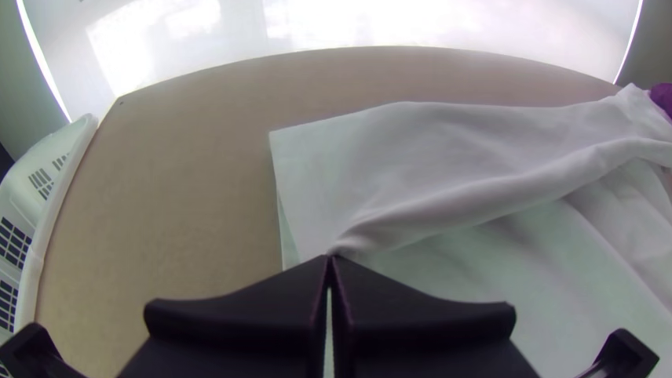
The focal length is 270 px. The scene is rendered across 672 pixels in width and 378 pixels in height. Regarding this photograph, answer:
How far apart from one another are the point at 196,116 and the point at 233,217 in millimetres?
136

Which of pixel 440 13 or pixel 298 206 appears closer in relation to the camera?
pixel 298 206

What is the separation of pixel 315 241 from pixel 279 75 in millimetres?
205

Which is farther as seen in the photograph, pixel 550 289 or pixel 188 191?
pixel 188 191

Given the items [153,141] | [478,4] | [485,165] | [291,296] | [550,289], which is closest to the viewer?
[291,296]

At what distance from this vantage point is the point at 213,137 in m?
0.216

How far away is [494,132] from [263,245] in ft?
0.651

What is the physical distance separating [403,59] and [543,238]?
0.249 meters

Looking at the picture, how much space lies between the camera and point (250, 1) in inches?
16.14

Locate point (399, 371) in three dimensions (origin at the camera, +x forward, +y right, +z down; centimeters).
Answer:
(3.6, 1.1, 3.0)

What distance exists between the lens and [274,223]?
0.539 ft

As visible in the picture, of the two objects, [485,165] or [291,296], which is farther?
[485,165]

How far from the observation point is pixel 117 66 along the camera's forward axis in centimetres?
42.0

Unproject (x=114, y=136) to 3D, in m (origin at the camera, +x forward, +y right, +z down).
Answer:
(0.234, -0.259, -0.063)

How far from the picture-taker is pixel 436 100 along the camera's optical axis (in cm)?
24.2

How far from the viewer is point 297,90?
0.254 meters

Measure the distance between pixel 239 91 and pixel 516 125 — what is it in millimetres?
275

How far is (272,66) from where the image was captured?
0.291 m

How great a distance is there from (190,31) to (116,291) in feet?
1.675

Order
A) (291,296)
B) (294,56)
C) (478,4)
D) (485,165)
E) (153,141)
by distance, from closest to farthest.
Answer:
(291,296) < (485,165) < (153,141) < (294,56) < (478,4)

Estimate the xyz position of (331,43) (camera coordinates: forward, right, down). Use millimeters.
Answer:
(512, -7, -307)

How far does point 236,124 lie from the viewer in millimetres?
226

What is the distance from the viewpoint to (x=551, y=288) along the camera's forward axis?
128 millimetres
